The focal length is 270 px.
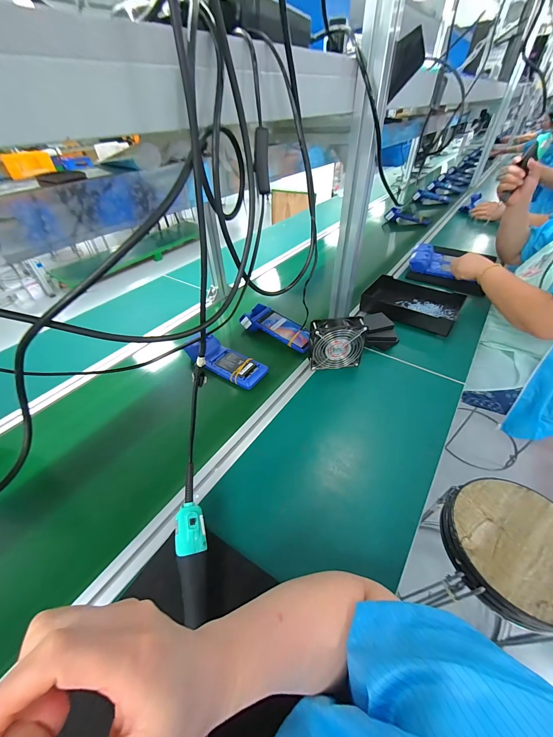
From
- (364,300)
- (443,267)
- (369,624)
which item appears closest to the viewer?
(369,624)

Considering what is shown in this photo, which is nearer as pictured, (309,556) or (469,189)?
(309,556)

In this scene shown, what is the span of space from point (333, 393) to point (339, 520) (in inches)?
10.56

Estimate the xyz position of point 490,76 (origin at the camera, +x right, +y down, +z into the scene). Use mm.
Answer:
(1159, -1574, 1530)

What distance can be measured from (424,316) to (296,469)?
55.9 centimetres

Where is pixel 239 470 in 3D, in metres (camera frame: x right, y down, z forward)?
(-0.067, 0.187, 0.487)

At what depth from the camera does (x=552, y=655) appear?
886 millimetres

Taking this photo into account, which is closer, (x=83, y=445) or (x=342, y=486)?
(x=342, y=486)

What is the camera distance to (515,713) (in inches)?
5.98

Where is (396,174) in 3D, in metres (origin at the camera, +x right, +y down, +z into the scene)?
(0.933, -1.503, 2.179)

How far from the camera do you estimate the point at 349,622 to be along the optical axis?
0.25 meters

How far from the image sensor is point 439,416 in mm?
550

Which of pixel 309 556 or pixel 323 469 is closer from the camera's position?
pixel 309 556

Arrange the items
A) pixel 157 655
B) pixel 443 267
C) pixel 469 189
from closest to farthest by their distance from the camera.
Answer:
1. pixel 157 655
2. pixel 443 267
3. pixel 469 189

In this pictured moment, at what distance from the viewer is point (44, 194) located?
12.01 inches

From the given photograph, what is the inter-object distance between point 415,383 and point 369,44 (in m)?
0.57

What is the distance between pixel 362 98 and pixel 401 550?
679 millimetres

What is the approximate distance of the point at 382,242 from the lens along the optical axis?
2.32 meters

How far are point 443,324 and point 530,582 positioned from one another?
57.1cm

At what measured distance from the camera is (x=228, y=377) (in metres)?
0.65

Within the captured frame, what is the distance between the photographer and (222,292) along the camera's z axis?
36.49 inches

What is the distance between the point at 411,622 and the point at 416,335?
66.7cm

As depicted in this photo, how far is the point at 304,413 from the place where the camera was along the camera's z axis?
0.58 meters
